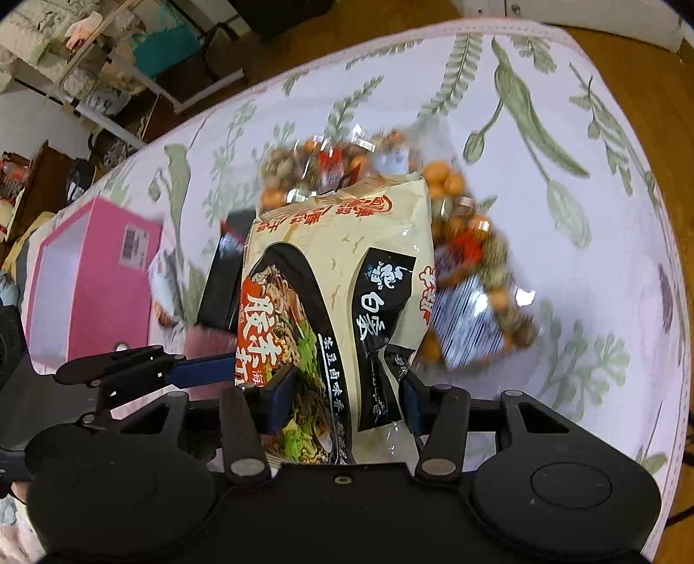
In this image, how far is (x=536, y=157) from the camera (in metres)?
0.205

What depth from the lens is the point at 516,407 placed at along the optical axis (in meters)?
0.079

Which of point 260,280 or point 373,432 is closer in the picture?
point 373,432

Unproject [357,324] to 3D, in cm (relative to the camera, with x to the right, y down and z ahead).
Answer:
(0.5, 0.8, 11.8)

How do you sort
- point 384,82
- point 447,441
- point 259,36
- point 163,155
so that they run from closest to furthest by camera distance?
point 447,441 → point 384,82 → point 163,155 → point 259,36

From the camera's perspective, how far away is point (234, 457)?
5.9cm

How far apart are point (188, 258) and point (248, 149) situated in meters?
0.142

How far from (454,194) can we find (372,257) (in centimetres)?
11.1

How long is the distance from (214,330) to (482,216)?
0.247m

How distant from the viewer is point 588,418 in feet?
0.554

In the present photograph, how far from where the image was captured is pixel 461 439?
0.218ft

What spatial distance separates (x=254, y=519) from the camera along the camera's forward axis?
0.044 metres

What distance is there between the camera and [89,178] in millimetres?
970

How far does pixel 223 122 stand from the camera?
0.366 m

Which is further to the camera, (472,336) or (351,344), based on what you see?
(472,336)

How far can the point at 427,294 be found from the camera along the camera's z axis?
122mm

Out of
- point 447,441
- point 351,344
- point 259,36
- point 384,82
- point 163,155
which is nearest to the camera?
point 447,441

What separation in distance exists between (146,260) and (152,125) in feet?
3.554

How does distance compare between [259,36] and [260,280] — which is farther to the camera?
[259,36]

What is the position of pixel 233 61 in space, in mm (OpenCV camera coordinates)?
(-517, -1132, 1158)

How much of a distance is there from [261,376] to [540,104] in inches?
12.32

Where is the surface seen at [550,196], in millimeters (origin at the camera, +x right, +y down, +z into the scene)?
(157, -79, 199)

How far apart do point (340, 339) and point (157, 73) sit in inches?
63.11
